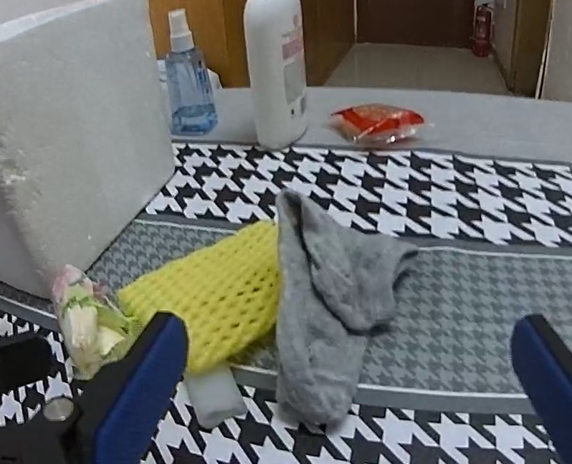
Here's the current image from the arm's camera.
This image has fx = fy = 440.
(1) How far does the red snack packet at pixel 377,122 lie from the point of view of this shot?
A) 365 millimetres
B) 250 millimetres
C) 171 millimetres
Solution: A) 365 millimetres
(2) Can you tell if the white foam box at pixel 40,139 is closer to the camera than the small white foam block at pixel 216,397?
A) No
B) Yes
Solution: A) No
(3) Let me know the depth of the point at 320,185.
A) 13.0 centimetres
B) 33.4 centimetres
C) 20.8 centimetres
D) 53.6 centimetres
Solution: B) 33.4 centimetres
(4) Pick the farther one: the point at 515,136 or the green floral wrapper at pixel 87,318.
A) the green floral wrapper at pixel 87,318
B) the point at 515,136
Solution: B) the point at 515,136
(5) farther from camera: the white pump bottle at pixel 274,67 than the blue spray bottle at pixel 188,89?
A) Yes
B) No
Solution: B) No
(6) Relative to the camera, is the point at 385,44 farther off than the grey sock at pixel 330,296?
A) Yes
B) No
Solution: A) Yes
